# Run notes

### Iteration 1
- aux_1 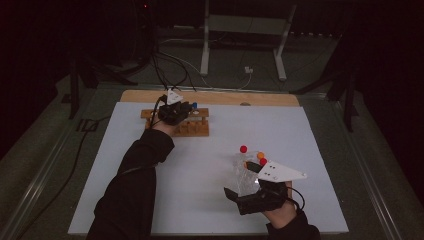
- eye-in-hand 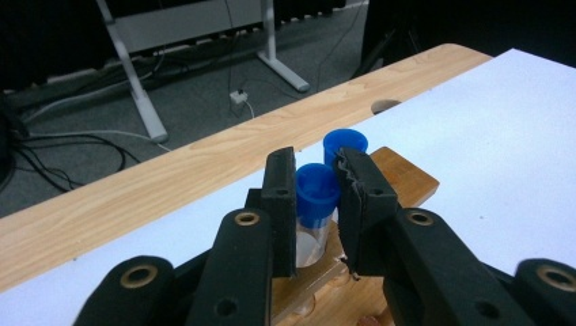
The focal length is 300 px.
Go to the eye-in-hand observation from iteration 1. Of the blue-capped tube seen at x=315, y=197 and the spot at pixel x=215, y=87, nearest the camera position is the blue-capped tube seen at x=315, y=197.

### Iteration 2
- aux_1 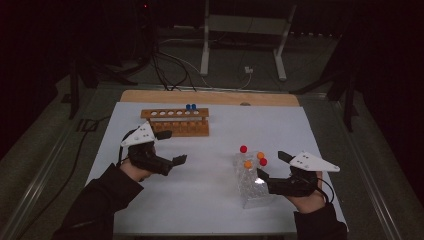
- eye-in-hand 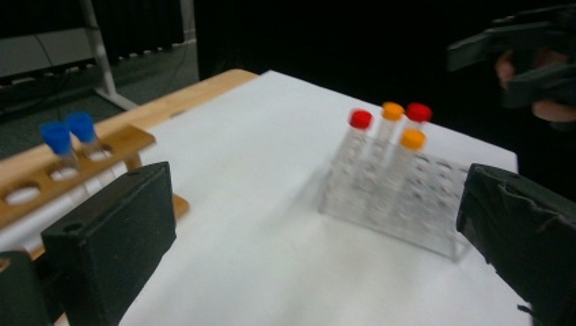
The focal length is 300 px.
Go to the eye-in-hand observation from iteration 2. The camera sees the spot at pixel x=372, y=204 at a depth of 1 ft.
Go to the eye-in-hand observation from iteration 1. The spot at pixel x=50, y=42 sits 5 ft from the camera.
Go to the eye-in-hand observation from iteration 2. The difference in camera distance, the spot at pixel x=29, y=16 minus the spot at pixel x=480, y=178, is 5 ft.
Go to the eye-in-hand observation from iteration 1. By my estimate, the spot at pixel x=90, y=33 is 5 ft from the camera.
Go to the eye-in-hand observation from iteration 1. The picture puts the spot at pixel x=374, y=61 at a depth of 5 ft.
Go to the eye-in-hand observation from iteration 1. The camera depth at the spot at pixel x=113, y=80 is 5 ft.
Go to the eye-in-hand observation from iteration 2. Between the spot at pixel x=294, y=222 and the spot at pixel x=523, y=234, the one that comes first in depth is the spot at pixel x=523, y=234.
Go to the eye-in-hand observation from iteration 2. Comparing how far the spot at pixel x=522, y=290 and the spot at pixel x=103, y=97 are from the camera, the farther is the spot at pixel x=103, y=97.
